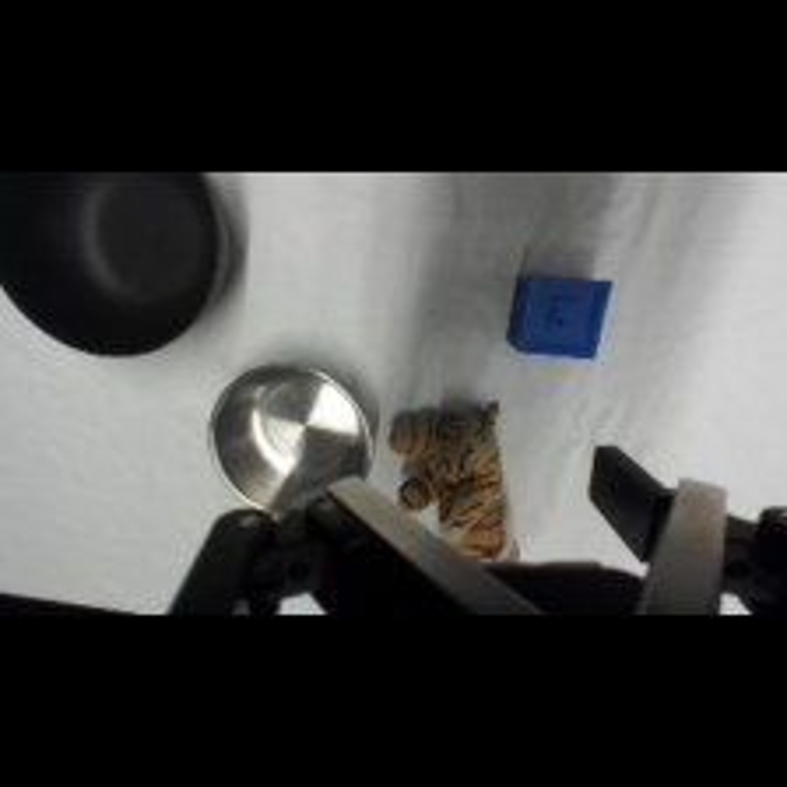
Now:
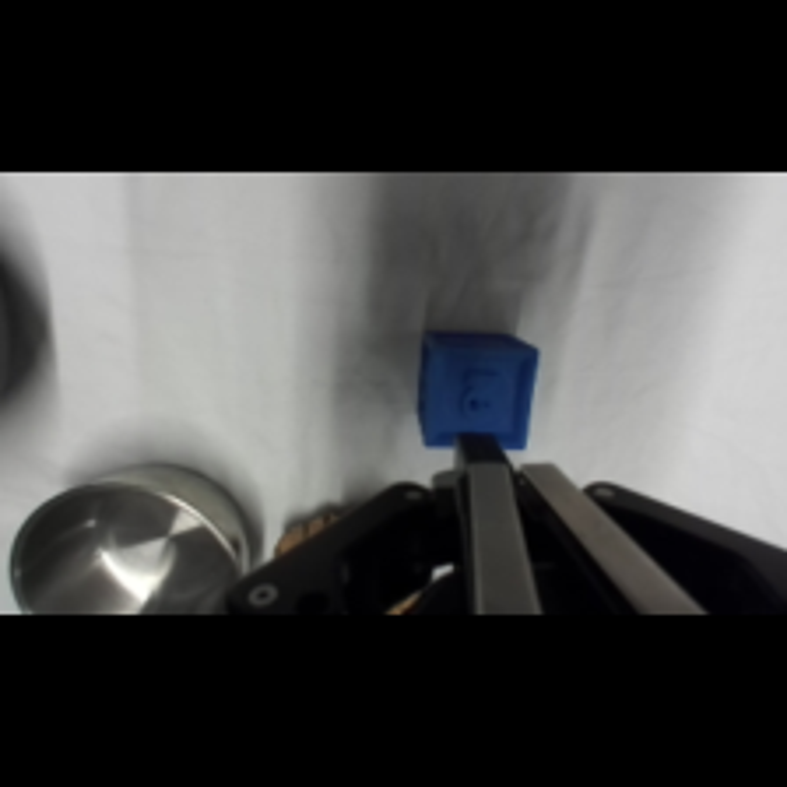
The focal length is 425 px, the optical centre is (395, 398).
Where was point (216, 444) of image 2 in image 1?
[350, 354]
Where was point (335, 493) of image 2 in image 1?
[435, 400]
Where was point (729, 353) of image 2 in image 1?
[765, 306]
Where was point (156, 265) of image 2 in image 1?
[327, 215]
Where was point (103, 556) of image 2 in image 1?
[257, 435]
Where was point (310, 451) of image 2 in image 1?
[420, 365]
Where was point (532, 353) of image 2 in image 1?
[606, 284]
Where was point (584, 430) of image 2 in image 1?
[639, 363]
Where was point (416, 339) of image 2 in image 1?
[511, 280]
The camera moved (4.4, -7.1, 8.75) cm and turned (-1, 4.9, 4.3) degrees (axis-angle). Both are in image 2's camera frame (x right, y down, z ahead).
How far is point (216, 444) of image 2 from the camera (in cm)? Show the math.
Match in image 1: (350, 354)
Lens distortion: small
Without the rotation = (350, 354) rotated by (1, -4.9, -4.3) degrees = (309, 351)
Parallax in x = 309 - 216 = 93 px
Pixels from centre = 309 - 395 = -86 px
Depth = (focal length * move right - pixels from centre * move ahead) / parallax = (425 * 4.4 - (-86) * 8.75) / 93 = (1870 - (-752.5)) / 93 = 2622.5 / 93 = 28.2 cm
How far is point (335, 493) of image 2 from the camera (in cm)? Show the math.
Match in image 1: (435, 400)
Lens distortion: small
Without the rotation = (435, 400) rotated by (1, -4.9, -4.3) degrees = (398, 391)
Parallax in y = 391 - 493 = -102 px
Pixels from centre = 391 - 398 = -7 px
Depth = (focal length * move down - pixels from centre * move ahead) / parallax = (425 * (-7.1) - (-7) * 8.75) / (-102) = (-3017.5 - (-61.25)) / (-102) = -2956.25 / (-102) = 29.0 cm
